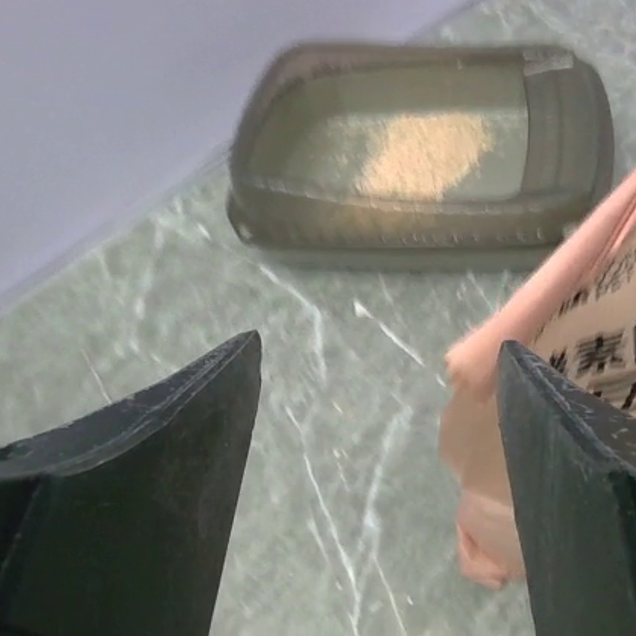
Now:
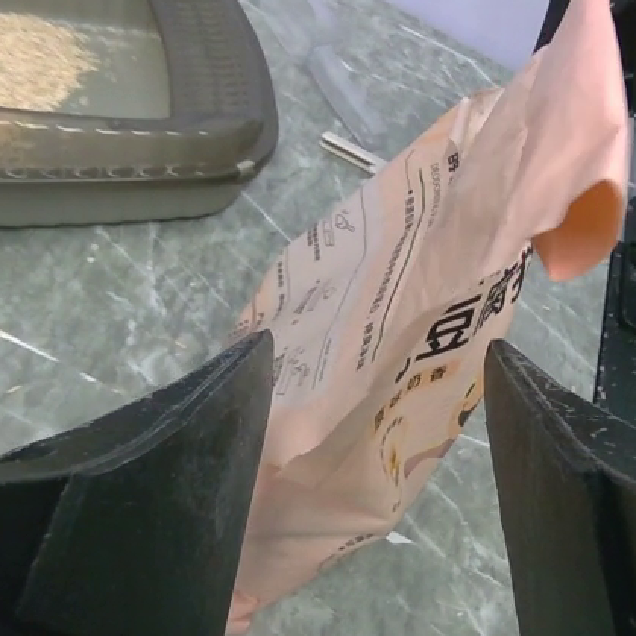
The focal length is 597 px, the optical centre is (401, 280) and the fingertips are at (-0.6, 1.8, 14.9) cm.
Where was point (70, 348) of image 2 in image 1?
[433, 357]
